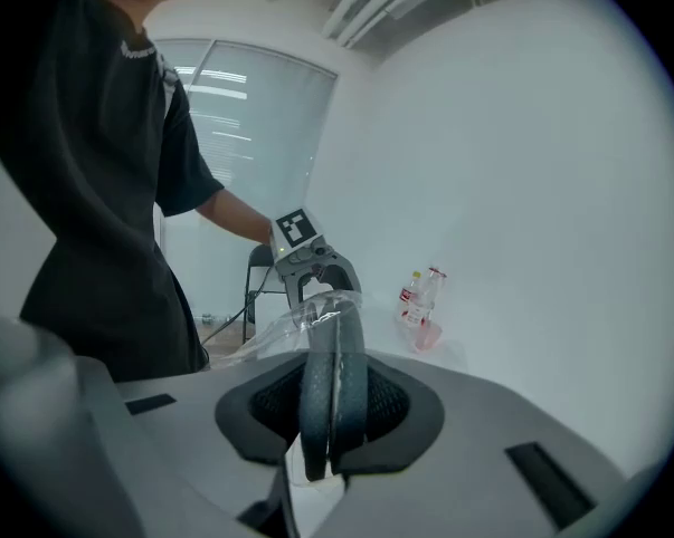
| the spot at (359, 217)/the spot at (241, 284) farther from lens | spot at (241, 284) |
| the spot at (188, 248) z-depth (m) | 1.111 |
| the spot at (467, 268) distance from lens (m) | 0.488 |
| d(the spot at (332, 276), the spot at (359, 217)) (m) | 0.780 |
| more distant of the spot at (332, 276) / the spot at (275, 208) | spot at (275, 208) |
| line length the spot at (351, 154) to the spot at (188, 248) (m) | 1.487 |
